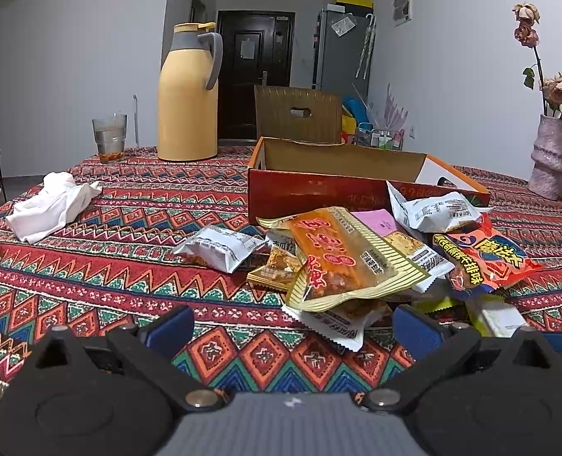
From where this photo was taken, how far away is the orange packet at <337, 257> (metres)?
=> about 0.227 metres
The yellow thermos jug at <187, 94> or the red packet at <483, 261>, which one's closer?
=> the red packet
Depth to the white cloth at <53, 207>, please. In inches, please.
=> about 13.1 inches
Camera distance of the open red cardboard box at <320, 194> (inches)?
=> about 13.9 inches
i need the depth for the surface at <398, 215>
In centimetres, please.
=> about 28.7 centimetres
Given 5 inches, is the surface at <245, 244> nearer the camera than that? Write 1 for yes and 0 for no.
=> 0
